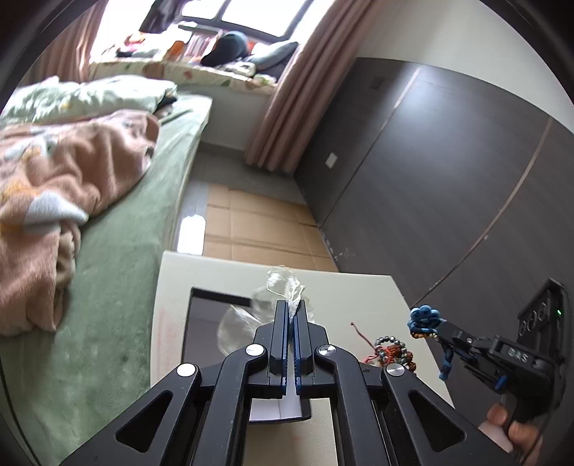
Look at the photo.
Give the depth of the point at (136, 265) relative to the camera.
22.4 centimetres

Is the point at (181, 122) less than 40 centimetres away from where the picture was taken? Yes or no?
no

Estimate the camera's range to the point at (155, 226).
28.4 centimetres

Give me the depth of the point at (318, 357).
7.6 centimetres

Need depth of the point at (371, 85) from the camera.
100.3 centimetres

